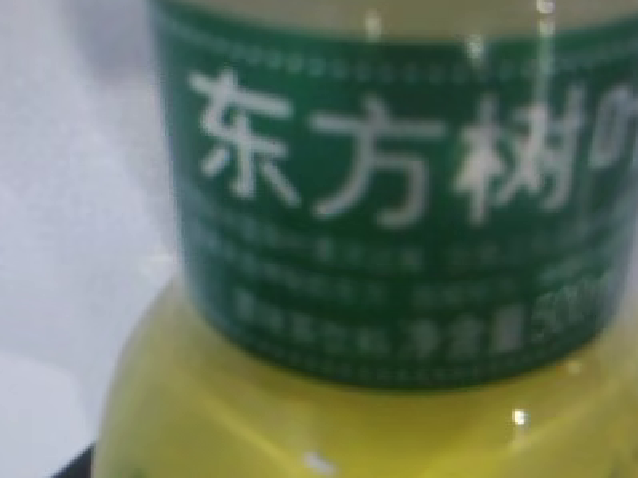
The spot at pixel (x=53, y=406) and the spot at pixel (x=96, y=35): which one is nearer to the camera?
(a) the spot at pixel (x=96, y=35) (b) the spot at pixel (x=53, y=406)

a

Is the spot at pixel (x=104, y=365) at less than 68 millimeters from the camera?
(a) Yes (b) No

b

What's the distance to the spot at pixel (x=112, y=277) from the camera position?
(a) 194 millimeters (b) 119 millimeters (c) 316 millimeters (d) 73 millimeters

b

